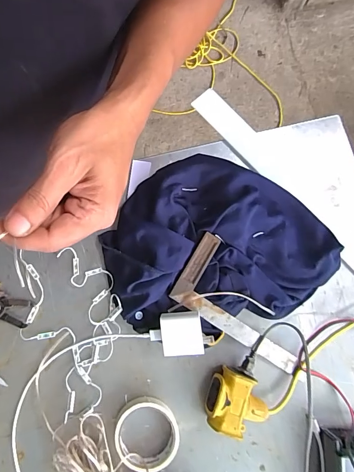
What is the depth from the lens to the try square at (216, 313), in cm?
51.4
